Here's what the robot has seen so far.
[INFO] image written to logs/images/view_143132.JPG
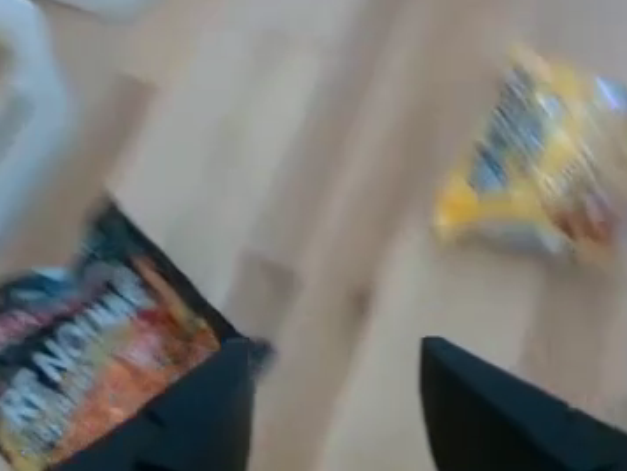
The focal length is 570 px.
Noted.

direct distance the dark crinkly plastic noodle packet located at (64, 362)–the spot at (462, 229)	223 mm.
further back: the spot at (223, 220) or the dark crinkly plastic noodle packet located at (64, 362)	The spot at (223, 220).
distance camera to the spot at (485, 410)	77 mm.
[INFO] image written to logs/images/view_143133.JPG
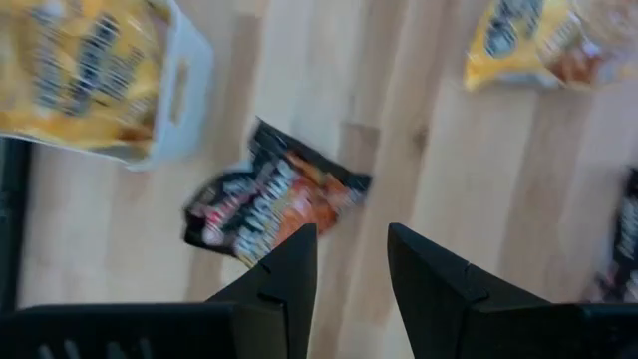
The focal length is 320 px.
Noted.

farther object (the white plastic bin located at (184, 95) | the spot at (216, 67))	The spot at (216, 67).
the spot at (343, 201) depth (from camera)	292 mm.
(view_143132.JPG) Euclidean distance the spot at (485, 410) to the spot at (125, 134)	324 mm.
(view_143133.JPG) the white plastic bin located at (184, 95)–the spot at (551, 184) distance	336 mm.
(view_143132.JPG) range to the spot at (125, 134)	355 mm.
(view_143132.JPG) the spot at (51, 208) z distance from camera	335 mm.
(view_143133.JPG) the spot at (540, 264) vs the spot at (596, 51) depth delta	63 mm.
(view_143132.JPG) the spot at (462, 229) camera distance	332 mm.
